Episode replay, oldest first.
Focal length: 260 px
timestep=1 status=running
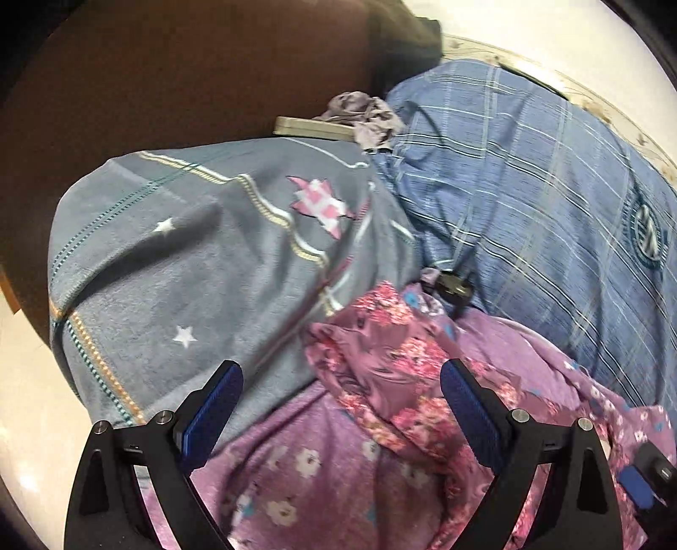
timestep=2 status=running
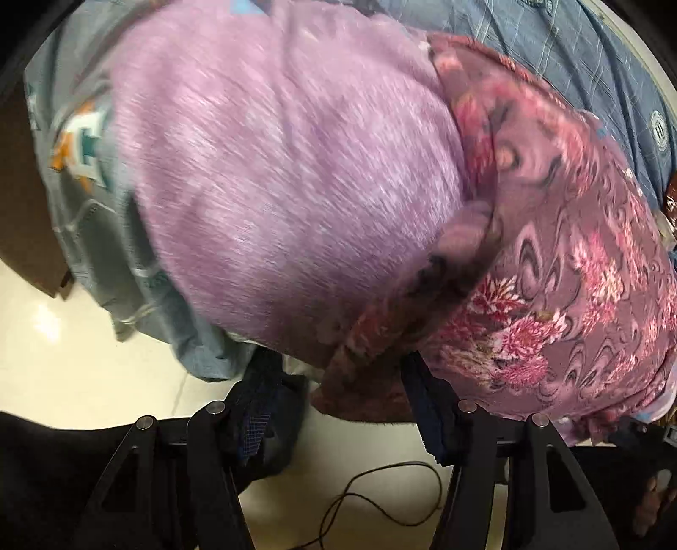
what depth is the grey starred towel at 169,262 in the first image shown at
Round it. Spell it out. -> Sixteen centimetres
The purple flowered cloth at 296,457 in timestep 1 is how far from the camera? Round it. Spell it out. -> Thirteen centimetres
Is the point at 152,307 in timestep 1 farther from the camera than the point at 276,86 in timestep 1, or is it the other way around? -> The point at 276,86 in timestep 1
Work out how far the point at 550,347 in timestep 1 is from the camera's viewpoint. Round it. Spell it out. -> Twenty-three centimetres
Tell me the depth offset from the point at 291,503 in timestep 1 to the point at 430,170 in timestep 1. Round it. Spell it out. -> Eighteen centimetres
